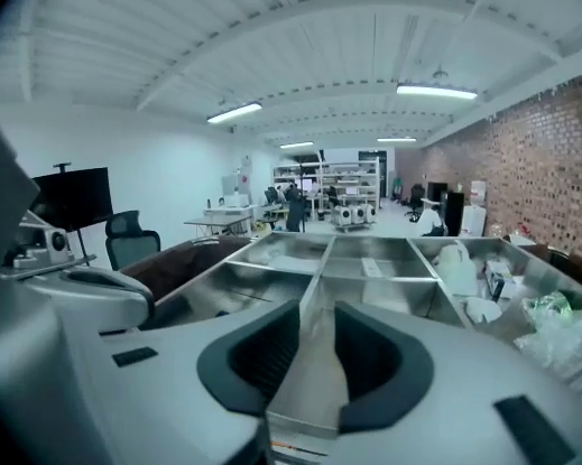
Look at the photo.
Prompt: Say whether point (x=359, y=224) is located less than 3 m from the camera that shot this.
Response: no

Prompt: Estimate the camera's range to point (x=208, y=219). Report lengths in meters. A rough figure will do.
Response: 3.1 m

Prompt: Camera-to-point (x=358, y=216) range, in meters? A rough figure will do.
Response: 3.6 m

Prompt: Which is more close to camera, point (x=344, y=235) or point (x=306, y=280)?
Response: point (x=306, y=280)

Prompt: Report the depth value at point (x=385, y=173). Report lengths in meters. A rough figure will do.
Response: 4.1 m

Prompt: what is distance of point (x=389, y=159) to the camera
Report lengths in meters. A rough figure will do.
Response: 3.9 m

